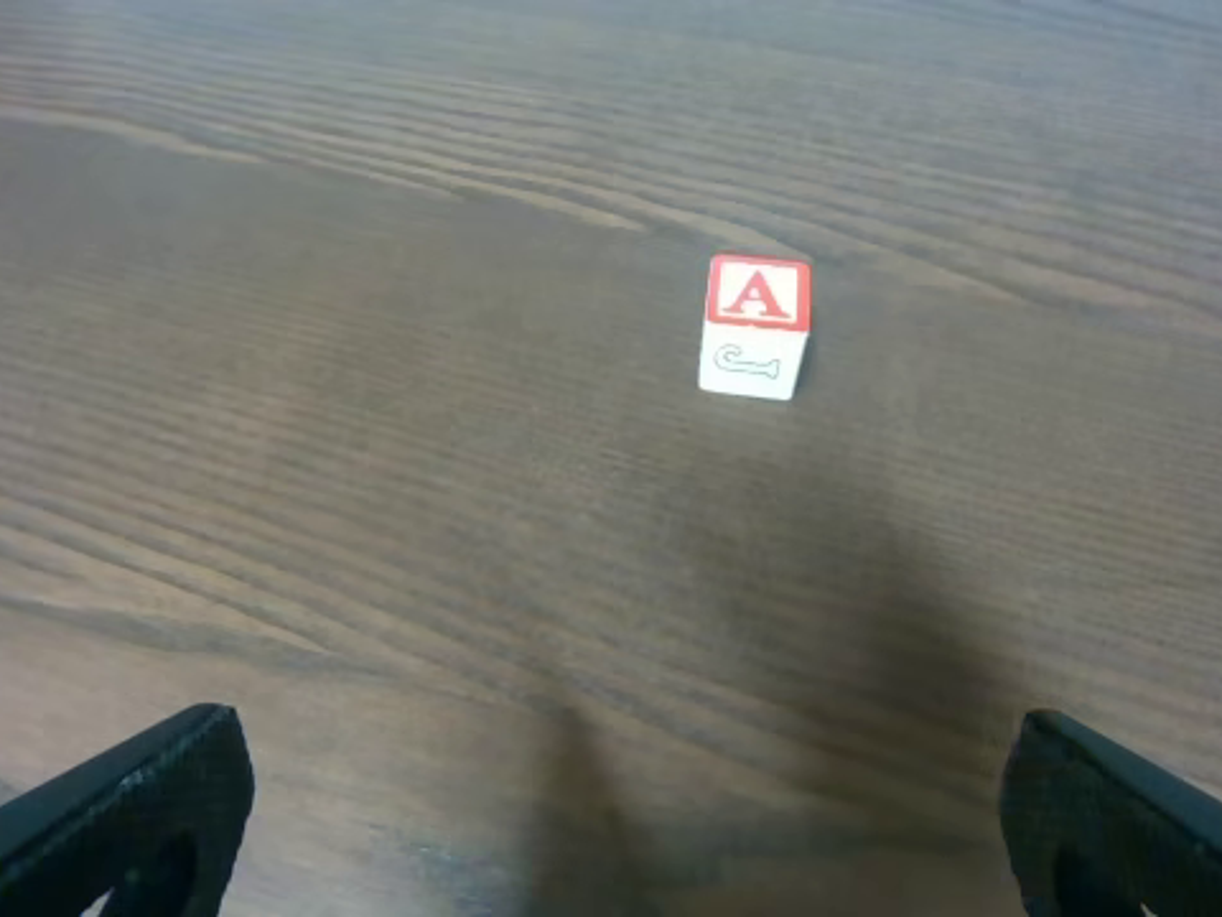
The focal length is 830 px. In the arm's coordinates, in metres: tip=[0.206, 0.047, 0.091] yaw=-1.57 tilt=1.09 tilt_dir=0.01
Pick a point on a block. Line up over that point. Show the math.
Block: at (757, 304)
Going straight down, the gripper lands at: (614, 899)
Error right in the picture ≈ 0.039 m
Error up in the picture ≈ 0.150 m
Picture right, in the arm's axes = (cos(yaw), sin(yaw)) = (cos(-1.57), sin(-1.57)) = (0.001, -1.000)
Picture up, in the arm's axes = (-sin(yaw), cos(yaw)) = (1.000, 0.001)
Move = error right · picture right + error up · picture up = 0.039 · (0.001, -1.000) + 0.150 · (1.000, 0.001) = (0.150, -0.039) m
Target = tip + move = (0.206, 0.047) + (0.150, -0.039) = (0.356, 0.008) m
Length of the move = √(0.150² + (-0.039)²) = 0.155 m
Already lined up (within 0.02 m)? 0.155 ≥ 0.02, so no
